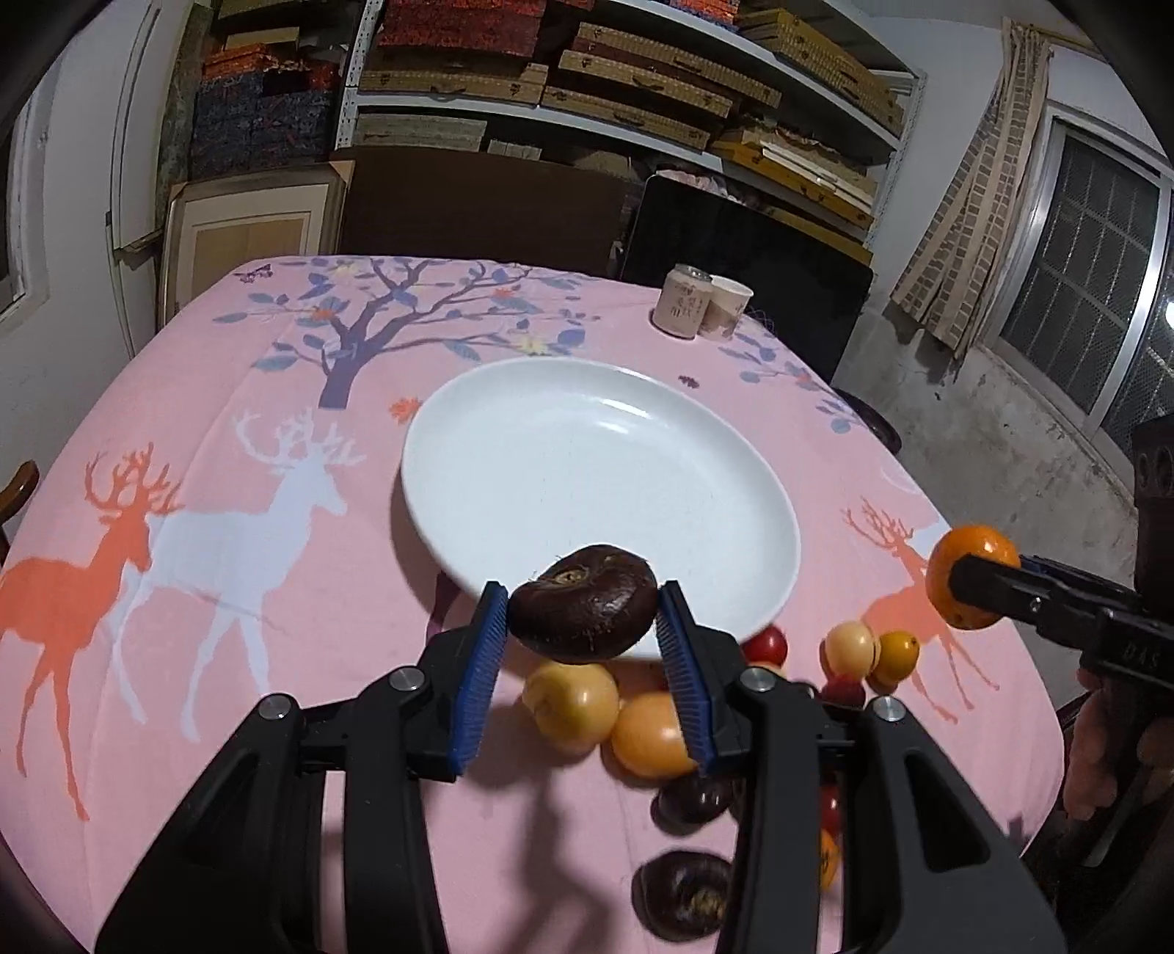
> I'm trying to tell which is farther from the camera, the dark chestnut-coloured fruit seen at (593,604) or the white plate seen at (532,461).
white plate
> Do you know how wide the dark chestnut-coloured fruit seen at (593,604) is? (Unit: inches) Digits only.
1.5
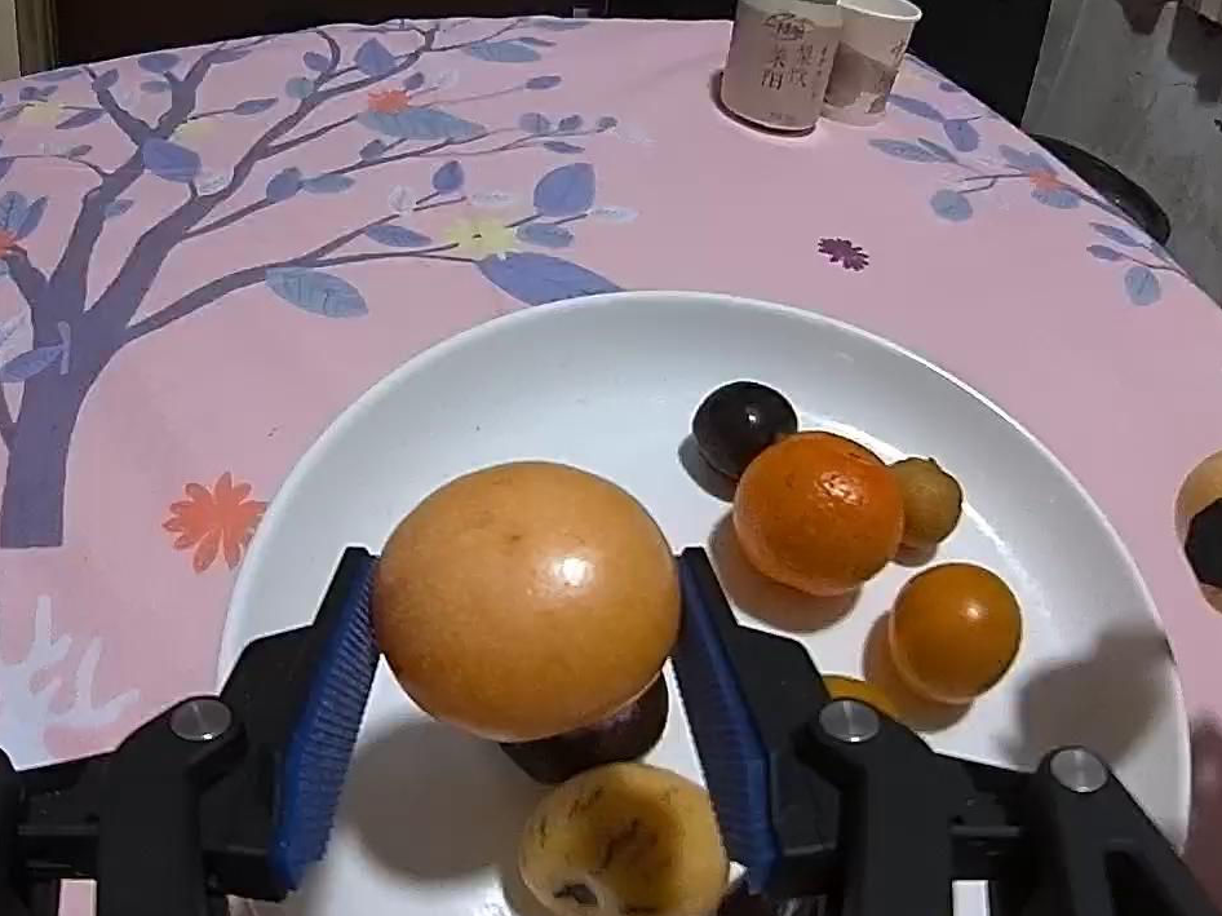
> I'm trying to tell which is farther from the camera, the paper cup seen at (881,21) or the large orange-yellow fruit seen at (530,582).
paper cup
> Do you know how wide the large orange-yellow fruit seen at (530,582) is? (Unit: inches) Digits only.
1.7
